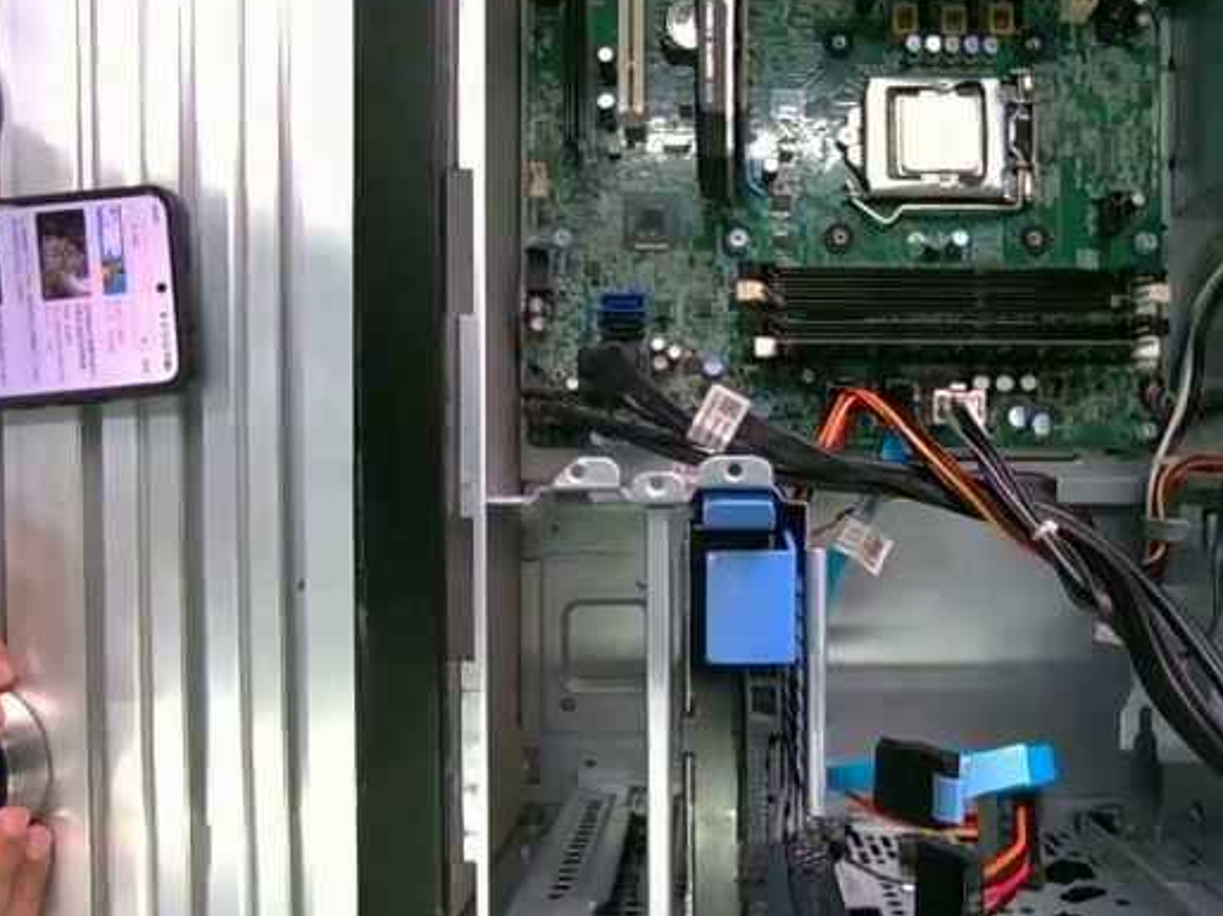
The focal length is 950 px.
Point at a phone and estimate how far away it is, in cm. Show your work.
Pixel: (77, 274)
Edges: (74, 193), (81, 400)
Span in the image = sqrt((81 - 74)**2 + (400 - 193)**2) = 207 px
Real span ~ 7.9 cm
Depth = focal length * real span / span in the image = 950 * 7.9 / 207 = 36.3 cm
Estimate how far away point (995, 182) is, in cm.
35.4
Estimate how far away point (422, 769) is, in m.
0.20
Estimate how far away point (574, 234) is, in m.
0.35
